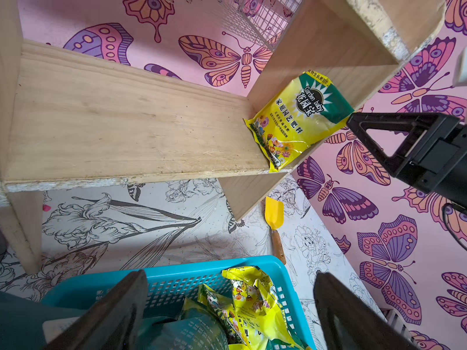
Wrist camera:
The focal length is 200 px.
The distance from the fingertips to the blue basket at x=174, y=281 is 215 mm.
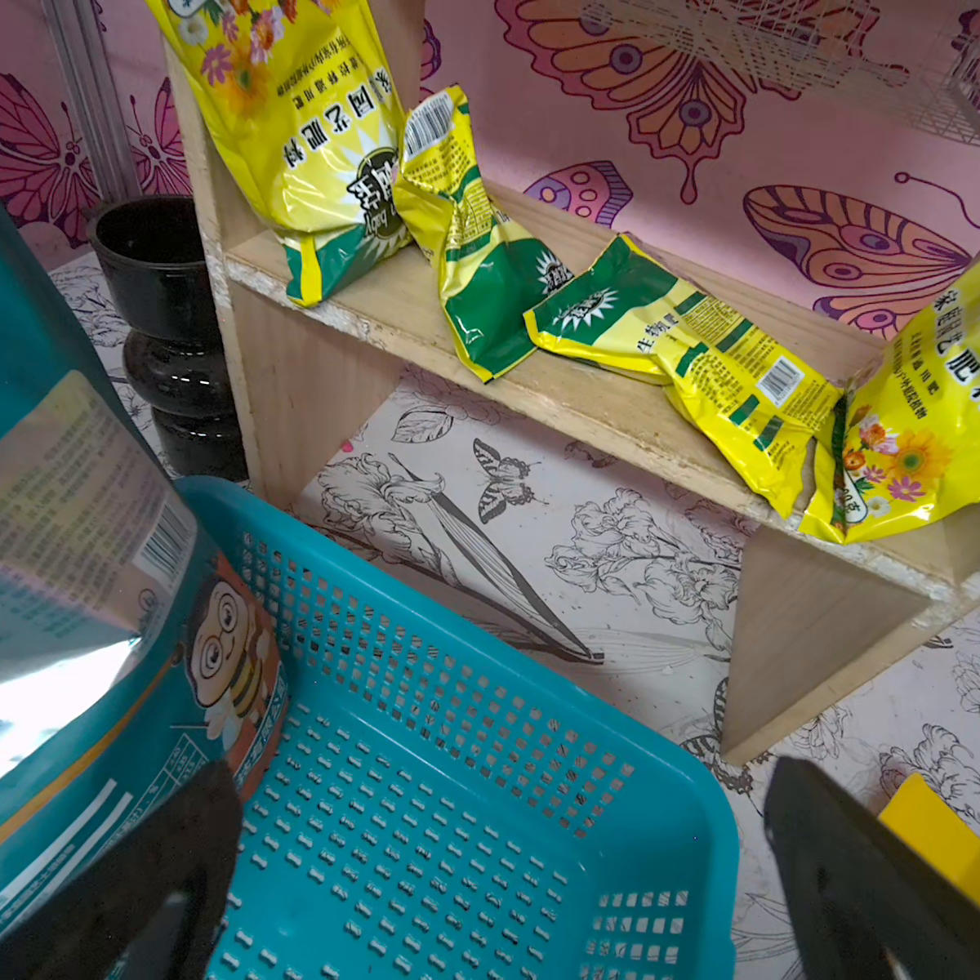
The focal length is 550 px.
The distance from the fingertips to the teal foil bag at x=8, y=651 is 183 mm.
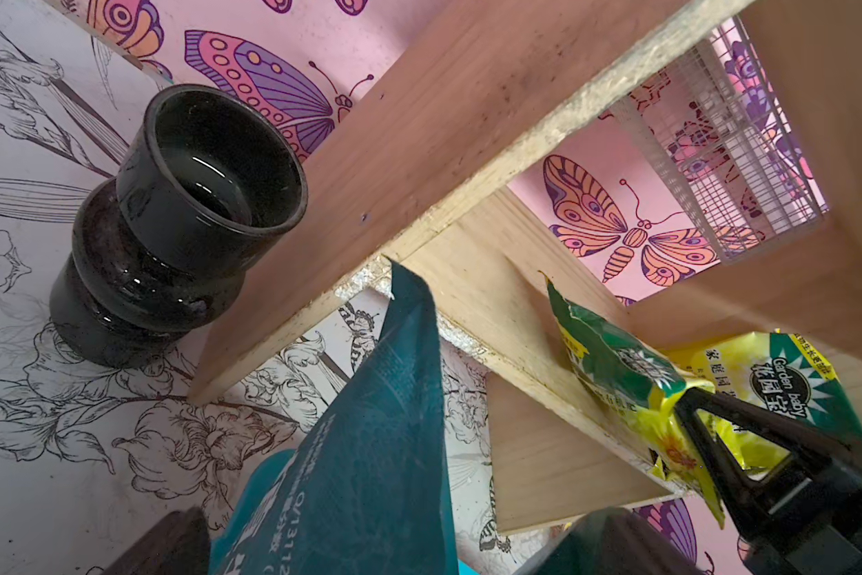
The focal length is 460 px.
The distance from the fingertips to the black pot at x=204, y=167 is 258 mm.
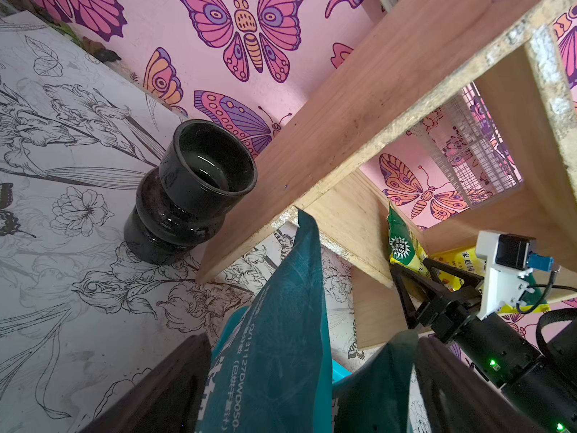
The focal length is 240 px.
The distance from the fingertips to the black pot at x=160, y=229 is 243 mm.
